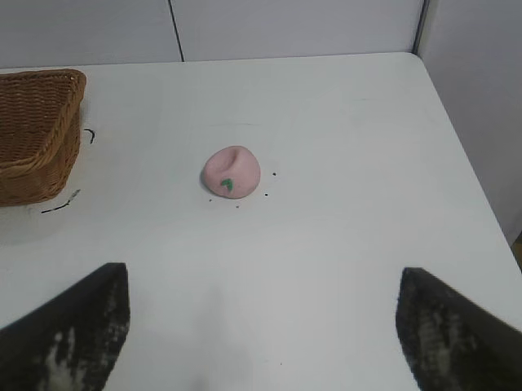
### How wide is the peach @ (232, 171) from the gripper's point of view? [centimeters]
~6.4 centimetres

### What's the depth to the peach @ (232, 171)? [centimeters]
~46.1 centimetres

